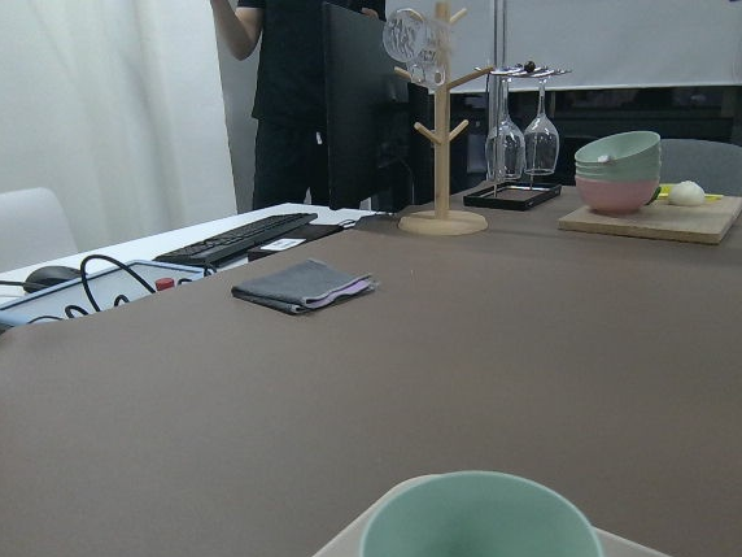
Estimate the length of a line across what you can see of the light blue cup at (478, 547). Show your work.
Actual size ≈ 8.5 cm
Edge pixels: (361, 547), (599, 547)
Apparent size = 599 − 361 = 238 px
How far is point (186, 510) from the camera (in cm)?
33.6
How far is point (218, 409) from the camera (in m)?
0.444
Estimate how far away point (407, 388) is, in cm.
46.8
